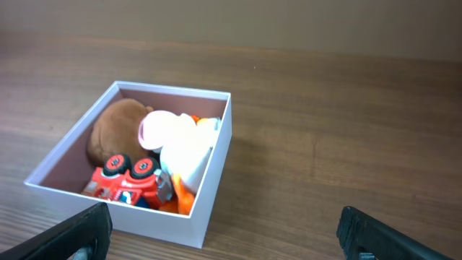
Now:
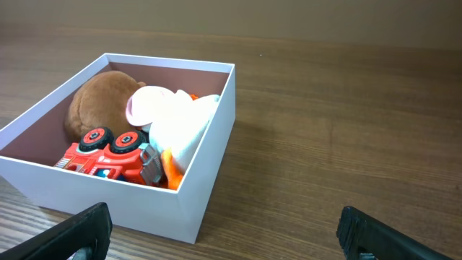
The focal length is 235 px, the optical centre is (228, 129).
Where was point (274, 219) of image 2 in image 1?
[265, 226]
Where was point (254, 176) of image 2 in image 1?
[248, 189]
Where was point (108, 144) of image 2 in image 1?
[128, 170]
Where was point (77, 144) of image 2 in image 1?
[101, 169]
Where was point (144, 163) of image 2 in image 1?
[159, 186]
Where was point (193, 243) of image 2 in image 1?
[200, 247]
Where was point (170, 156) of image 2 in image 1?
[179, 178]
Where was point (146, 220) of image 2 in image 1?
[163, 232]
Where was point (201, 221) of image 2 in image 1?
[205, 229]
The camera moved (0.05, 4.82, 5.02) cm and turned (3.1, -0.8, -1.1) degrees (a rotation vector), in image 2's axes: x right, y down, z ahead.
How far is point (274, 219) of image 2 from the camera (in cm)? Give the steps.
Same point in image 1: (265, 226)
Lens distortion: small
Corrected for the turn = (265, 226) rotated by (-3.1, 0.8, 1.1) degrees = (267, 242)
Parallax in y = 242 − 219 = 23 px
Pixels from centre = 242 − 129 = 113 px
Depth = (focal length × move down − pixels from centre × move ahead) ÷ parallax = (235 × 4.82 − 113 × 5.02) ÷ 23 = (1132.7 − 567.26) ÷ 23 = 565.44 ÷ 23 = 24.6 cm
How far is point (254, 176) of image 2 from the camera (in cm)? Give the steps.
Same point in image 1: (248, 189)
Lens distortion: small
Corrected for the turn = (248, 189) rotated by (-3.1, 0.8, 1.1) degrees = (250, 203)
Parallax in y = 203 − 176 = 27 px
Pixels from centre = 203 − 129 = 74 px
Depth = (focal length × move down − pixels from centre × move ahead) ÷ parallax = (235 × 4.82 − 74 × 5.02) ÷ 27 = (1132.7 − 371.48) ÷ 27 = 761.22 ÷ 27 = 28.2 cm
